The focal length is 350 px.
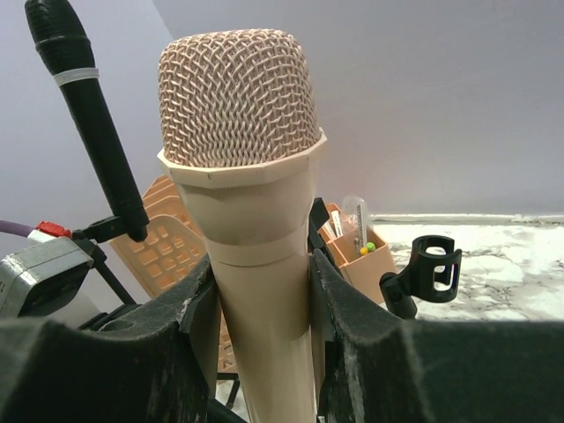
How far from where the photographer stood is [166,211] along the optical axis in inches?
19.70

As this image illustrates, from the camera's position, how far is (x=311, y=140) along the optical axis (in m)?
0.090

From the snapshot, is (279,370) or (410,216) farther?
(410,216)

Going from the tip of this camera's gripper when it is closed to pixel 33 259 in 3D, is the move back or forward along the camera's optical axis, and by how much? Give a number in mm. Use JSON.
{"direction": "forward", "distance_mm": 29}

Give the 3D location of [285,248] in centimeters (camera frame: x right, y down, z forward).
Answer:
(0.0, 1.0, 10.2)

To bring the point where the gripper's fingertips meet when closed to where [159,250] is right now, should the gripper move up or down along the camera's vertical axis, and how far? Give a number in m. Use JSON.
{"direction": "down", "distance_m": 0.027}

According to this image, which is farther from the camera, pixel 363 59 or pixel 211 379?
pixel 363 59

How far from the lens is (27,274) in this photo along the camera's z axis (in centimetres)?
17.1

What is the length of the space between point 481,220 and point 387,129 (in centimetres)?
22.7

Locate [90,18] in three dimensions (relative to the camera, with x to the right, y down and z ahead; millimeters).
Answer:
(-404, -405, 709)

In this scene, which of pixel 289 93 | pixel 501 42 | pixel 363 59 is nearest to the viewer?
pixel 289 93

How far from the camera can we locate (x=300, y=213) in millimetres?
98

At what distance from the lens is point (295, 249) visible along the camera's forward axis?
0.348 feet

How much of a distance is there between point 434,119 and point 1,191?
2.497 feet

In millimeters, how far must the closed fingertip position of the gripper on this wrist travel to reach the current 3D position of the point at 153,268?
338

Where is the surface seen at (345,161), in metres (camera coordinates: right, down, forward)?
(0.128, -0.111, 0.735)

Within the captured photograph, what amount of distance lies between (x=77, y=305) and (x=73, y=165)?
571 mm

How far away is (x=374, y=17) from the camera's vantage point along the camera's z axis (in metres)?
0.527

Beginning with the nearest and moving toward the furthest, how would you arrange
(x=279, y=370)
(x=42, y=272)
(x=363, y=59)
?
(x=279, y=370)
(x=42, y=272)
(x=363, y=59)

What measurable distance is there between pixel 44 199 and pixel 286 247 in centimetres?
71.5

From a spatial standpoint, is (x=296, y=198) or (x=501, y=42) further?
(x=501, y=42)

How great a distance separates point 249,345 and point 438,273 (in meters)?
0.206

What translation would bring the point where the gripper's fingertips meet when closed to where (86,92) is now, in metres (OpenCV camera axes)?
(-0.177, -0.132, 0.167)

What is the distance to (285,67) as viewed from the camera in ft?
0.275

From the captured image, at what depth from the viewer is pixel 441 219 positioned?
64.2 centimetres

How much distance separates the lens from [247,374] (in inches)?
5.20

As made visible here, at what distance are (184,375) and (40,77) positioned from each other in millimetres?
785
